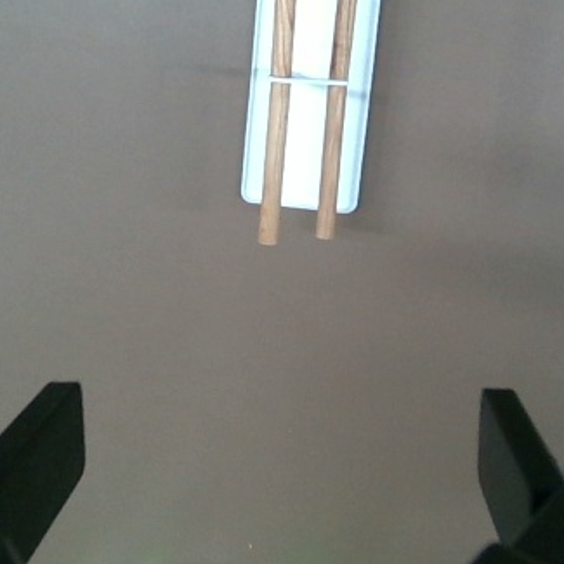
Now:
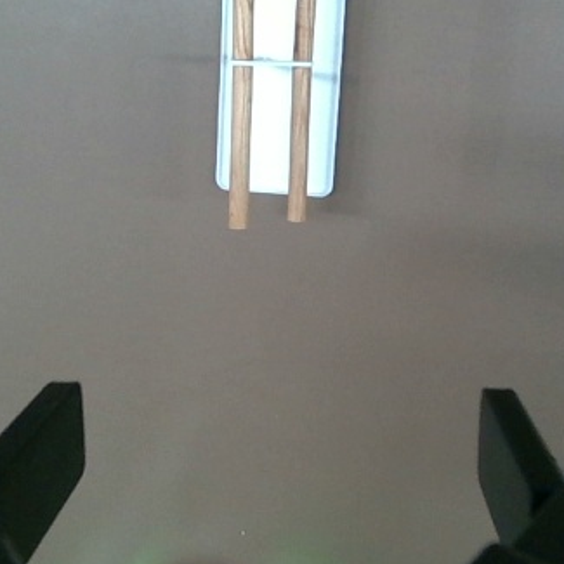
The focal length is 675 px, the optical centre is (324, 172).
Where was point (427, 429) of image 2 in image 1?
[440, 448]
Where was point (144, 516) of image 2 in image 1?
[152, 525]
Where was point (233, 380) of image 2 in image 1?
[248, 392]
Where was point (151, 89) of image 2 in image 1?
[180, 99]
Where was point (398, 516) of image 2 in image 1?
[406, 534]
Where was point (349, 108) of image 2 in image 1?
[377, 126]
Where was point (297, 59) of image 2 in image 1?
[333, 78]
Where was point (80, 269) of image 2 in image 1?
[100, 276]
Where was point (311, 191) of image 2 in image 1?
[339, 208]
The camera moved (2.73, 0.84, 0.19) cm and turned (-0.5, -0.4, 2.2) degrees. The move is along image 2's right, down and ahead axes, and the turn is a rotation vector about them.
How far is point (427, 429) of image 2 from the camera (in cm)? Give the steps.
Same point in image 1: (440, 448)
Lens distortion: small
Corrected for the turn = (440, 448) rotated by (0.5, 0.4, -2.2) degrees = (455, 437)
Shift in x = 455 - 427 = 28 px
Pixels from centre = 455 - 324 = 131 px
Depth = (focal length × move right - pixels from centre × move ahead) / shift = (675 × 2.73 - 131 × 0.19) / 28 = (1842.75 - 24.89) / 28 = 1817.86 / 28 = 64.9 cm
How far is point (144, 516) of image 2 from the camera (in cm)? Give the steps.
Same point in image 1: (152, 525)
Lens distortion: small
Corrected for the turn = (152, 525) rotated by (0.5, 0.4, -2.2) degrees = (171, 523)
Shift in x = 171 - 144 = 27 px
Pixels from centre = 171 - 324 = -153 px
Depth = (focal length × move right - pixels from centre × move ahead) / shift = (675 × 2.73 - (-153) × 0.19) / 27 = (1842.75 - (-29.07)) / 27 = 1871.82 / 27 = 69.3 cm
